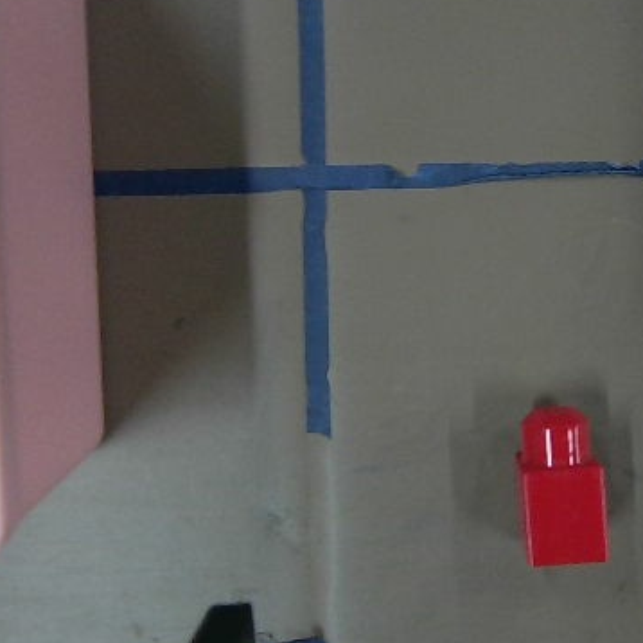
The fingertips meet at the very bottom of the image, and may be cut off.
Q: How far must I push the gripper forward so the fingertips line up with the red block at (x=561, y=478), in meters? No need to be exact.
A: 0.15 m
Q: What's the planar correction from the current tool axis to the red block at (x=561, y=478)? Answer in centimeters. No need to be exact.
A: 3 cm to the right and 2 cm down
